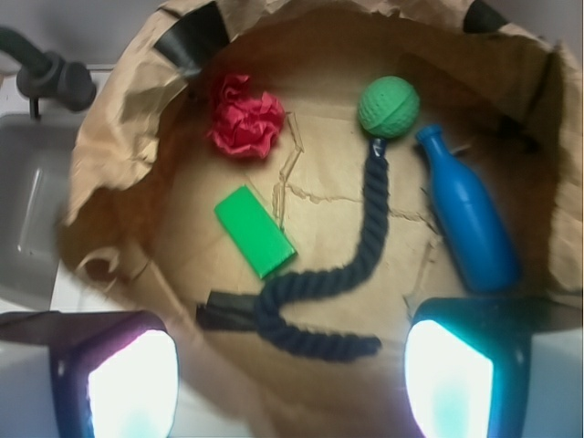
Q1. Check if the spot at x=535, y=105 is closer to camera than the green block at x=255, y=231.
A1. yep

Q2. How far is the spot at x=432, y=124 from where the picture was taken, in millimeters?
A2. 206 mm

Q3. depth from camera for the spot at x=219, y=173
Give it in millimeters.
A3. 228 mm

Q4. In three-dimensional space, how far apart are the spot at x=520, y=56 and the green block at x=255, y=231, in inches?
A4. 6.6 in

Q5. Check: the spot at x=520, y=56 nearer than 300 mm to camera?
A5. yep

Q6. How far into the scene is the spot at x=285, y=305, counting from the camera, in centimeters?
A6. 20.3 cm

